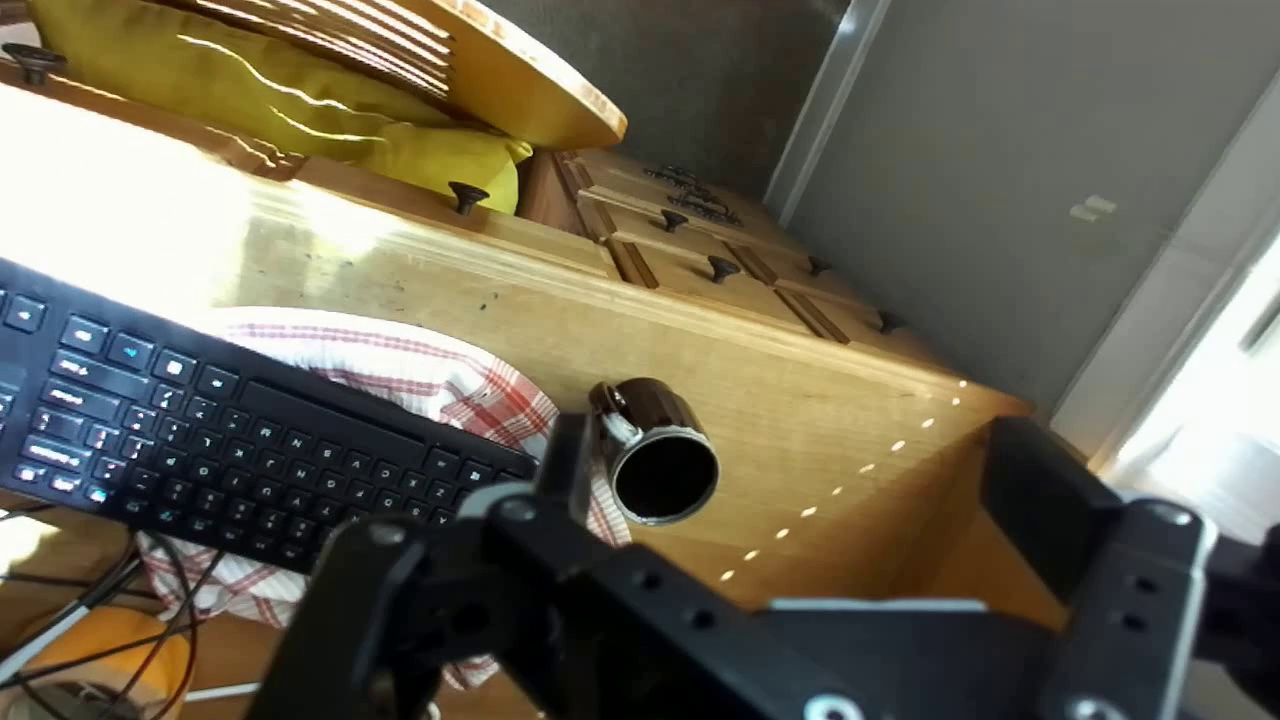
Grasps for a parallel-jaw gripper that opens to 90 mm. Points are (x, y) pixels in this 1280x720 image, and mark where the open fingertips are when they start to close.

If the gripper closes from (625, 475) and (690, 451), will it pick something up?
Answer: No

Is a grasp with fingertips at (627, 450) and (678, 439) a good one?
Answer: No

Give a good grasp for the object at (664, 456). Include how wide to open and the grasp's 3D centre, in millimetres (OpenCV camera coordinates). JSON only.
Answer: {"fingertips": [[588, 459], [716, 429]], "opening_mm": 90, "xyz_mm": [5, 54, 495]}

